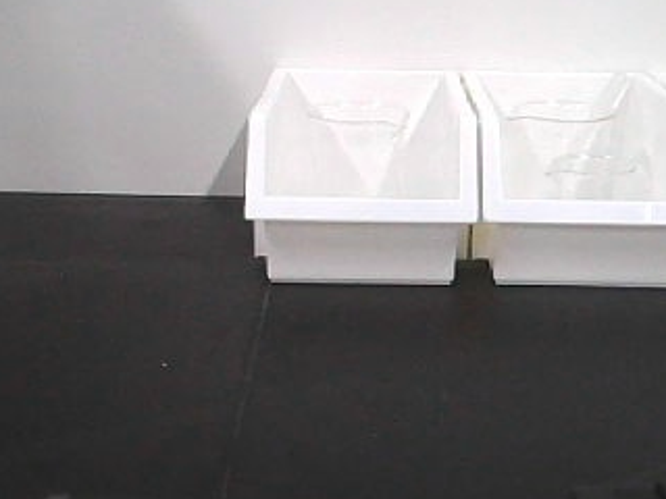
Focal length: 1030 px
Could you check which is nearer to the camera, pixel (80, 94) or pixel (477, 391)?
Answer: pixel (477, 391)
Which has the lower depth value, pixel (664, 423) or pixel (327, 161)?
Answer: pixel (664, 423)
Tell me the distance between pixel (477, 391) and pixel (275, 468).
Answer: 5.2 in
